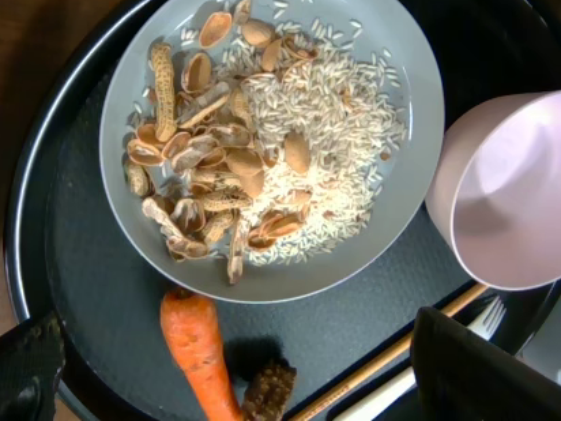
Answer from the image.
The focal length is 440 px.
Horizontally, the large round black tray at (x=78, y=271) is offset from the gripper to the left.
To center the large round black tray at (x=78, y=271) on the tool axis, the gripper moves 9.2 centimetres left and 8.8 centimetres down.
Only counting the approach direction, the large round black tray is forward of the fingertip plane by 13.2 centimetres.
